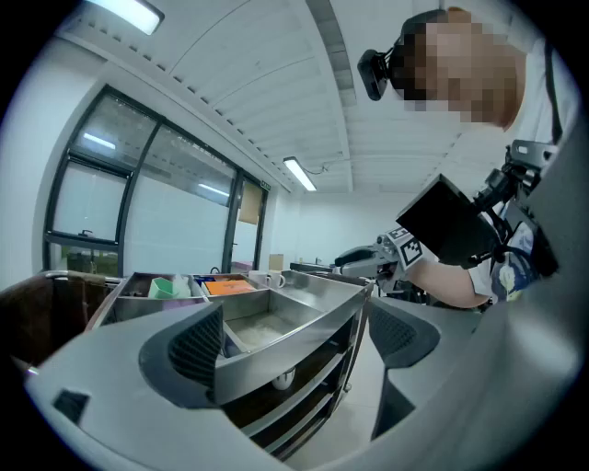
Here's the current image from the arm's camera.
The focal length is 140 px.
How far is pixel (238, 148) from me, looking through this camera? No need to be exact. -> Approx. 7 ft.
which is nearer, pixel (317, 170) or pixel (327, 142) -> Pixel (327, 142).
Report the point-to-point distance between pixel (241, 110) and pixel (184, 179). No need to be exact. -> Approx. 4 ft.
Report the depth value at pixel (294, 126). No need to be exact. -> Approx. 6 ft.
